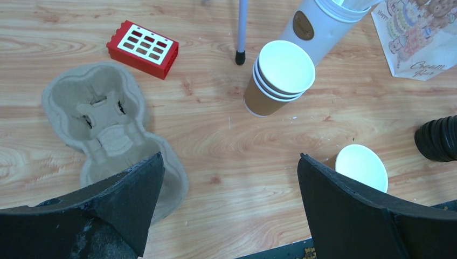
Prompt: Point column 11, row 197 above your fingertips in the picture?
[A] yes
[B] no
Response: [B] no

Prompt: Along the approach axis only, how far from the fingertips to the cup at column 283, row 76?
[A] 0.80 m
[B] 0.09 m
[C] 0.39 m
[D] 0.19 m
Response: [D] 0.19 m

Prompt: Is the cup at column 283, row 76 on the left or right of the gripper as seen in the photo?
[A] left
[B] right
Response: [B] right

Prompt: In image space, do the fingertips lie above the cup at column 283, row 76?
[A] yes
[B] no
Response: [B] no

